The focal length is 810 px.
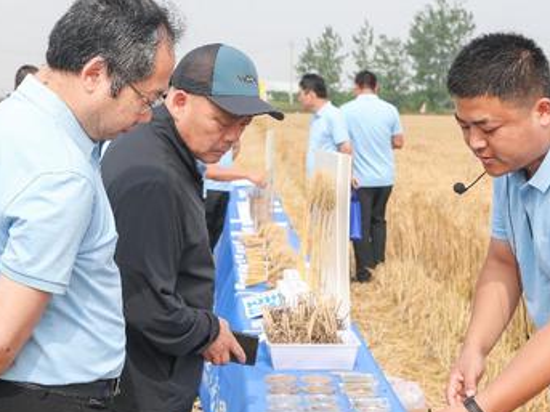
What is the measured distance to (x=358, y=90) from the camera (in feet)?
29.7

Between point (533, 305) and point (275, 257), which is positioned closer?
point (533, 305)

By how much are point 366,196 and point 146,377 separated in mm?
6107

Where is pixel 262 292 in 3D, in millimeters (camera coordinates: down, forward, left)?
(507, 4780, 79)

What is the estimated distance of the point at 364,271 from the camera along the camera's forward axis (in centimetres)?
860

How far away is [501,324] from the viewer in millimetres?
2993

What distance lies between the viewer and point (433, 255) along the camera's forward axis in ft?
28.8

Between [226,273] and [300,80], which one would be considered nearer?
[226,273]

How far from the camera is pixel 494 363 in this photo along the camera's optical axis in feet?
18.0

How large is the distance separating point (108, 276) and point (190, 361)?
29.9 inches

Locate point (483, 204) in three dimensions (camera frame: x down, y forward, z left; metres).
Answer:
(-0.03, 11.70, -2.89)

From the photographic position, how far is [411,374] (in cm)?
579

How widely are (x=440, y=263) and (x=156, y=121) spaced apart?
20.4 ft

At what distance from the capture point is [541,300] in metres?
2.64

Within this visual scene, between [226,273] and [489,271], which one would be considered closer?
[489,271]

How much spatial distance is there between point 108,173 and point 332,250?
4.84ft

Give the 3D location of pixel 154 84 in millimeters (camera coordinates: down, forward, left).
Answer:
(-325, 2137, 321)

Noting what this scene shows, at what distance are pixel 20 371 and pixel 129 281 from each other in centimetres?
61

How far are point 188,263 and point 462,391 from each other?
40.8 inches

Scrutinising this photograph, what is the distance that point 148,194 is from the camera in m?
2.53

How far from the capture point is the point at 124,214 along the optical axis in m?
2.53

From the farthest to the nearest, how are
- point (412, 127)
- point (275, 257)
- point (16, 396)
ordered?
1. point (412, 127)
2. point (275, 257)
3. point (16, 396)

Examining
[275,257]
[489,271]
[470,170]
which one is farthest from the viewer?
[470,170]
